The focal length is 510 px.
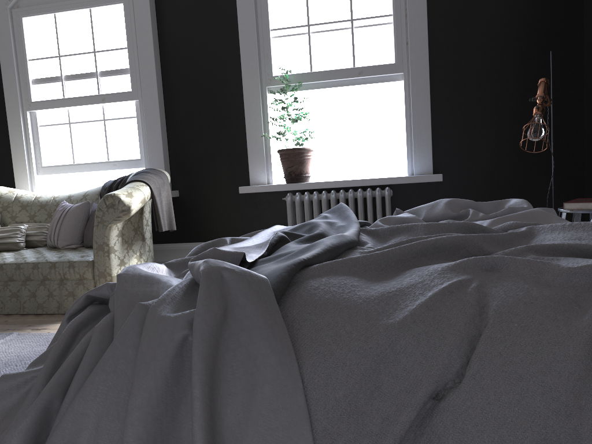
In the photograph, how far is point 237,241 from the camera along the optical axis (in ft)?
7.95

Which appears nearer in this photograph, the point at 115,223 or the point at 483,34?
the point at 115,223

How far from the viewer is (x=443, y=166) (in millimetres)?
5068

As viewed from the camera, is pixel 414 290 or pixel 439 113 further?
pixel 439 113

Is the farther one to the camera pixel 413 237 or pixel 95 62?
pixel 95 62

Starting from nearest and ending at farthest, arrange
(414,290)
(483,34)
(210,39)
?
1. (414,290)
2. (483,34)
3. (210,39)

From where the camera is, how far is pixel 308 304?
1.31m

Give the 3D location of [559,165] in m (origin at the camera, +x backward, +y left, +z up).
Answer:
(-4.87, -2.50, 0.64)

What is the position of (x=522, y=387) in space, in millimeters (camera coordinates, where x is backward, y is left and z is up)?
(-1076, -475, -326)

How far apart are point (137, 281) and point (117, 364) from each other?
11.0 inches

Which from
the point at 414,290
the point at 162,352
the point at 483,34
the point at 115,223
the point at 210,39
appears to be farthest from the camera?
the point at 210,39

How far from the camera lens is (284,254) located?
5.75ft

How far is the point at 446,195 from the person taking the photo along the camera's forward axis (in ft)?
16.7

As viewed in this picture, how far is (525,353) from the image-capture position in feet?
3.66

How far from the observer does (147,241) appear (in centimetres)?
461

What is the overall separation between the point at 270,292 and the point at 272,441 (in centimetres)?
35

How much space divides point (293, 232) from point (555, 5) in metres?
4.08

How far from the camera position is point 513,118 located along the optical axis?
4.90 meters

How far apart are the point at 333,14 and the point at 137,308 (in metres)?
4.47

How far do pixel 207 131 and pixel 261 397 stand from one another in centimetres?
465

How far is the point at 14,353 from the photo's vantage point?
3149 mm

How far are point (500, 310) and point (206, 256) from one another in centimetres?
77

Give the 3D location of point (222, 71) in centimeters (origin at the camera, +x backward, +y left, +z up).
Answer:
(-538, 77, 168)
